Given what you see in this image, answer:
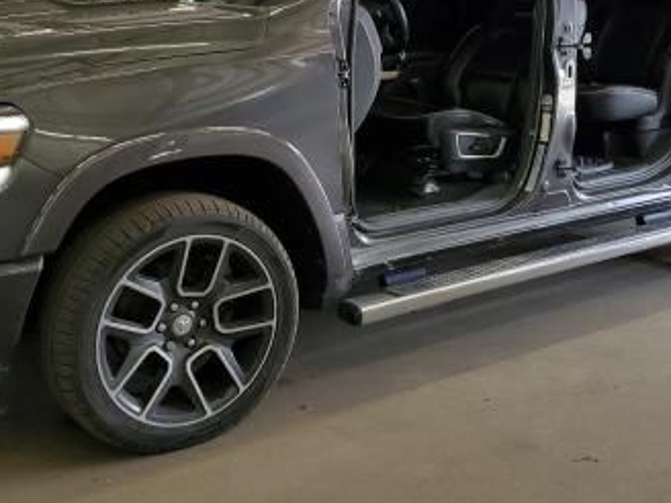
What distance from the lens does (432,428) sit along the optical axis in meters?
3.04

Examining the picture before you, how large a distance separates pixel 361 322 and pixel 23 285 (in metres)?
1.00

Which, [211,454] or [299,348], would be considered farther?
[299,348]

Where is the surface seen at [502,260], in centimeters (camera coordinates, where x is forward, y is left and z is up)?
(354, -59, -3)

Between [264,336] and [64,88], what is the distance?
921 millimetres

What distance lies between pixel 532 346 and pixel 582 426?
25.6 inches

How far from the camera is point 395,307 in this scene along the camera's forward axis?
3104mm

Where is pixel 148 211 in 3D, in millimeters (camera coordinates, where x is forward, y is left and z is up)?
(2692, 497, 108)

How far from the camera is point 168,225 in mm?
2693

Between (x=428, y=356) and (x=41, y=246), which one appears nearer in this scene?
(x=41, y=246)

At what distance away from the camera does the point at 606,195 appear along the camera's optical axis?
3.79 m

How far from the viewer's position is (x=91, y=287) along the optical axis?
2.62 m

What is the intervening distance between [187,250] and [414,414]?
905mm

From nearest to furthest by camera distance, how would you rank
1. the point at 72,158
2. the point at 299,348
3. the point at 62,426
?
the point at 72,158, the point at 62,426, the point at 299,348

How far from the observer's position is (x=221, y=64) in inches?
107

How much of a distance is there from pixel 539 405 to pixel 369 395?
0.54 metres

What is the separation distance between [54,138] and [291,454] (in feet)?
3.62

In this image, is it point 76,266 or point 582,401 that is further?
point 582,401

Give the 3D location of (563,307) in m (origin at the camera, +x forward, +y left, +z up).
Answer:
(4.06, -0.93, -0.23)

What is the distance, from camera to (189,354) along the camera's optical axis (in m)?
2.85

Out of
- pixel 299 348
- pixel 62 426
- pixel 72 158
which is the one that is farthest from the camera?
pixel 299 348

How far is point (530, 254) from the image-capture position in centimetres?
361

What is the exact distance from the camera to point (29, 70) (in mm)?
2513
